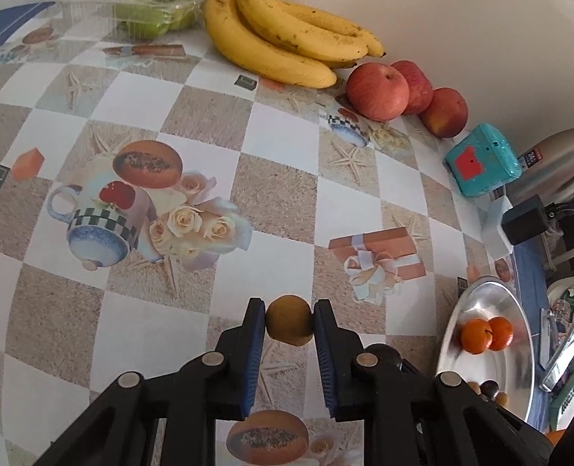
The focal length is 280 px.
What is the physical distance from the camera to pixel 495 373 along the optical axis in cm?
23.7

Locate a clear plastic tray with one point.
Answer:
(145, 3)

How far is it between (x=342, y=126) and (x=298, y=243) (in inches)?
5.81

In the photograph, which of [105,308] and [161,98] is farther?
[161,98]

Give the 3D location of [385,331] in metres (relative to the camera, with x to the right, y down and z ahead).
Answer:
(0.079, 0.078, 0.202)

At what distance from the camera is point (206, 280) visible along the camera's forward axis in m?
0.168

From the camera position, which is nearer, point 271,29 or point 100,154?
point 100,154

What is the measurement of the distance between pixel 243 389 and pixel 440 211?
30.0 cm

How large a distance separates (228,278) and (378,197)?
0.160m

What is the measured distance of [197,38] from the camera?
0.854 feet

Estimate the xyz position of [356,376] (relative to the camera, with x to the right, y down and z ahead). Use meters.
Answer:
(0.021, 0.044, 0.076)

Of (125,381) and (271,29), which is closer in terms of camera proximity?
(125,381)

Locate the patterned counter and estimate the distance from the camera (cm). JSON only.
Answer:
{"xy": [209, 105], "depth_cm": 21.9}

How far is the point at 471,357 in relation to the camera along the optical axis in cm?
23.0

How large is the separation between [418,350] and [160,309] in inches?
8.10

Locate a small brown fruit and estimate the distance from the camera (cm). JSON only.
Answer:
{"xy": [289, 320], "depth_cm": 12.1}

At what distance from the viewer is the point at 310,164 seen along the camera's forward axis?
0.770 feet

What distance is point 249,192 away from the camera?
0.204 m

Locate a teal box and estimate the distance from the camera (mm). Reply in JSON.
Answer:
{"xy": [483, 161], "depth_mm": 290}

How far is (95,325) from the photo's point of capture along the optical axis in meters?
0.129

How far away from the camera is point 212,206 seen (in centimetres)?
18.8
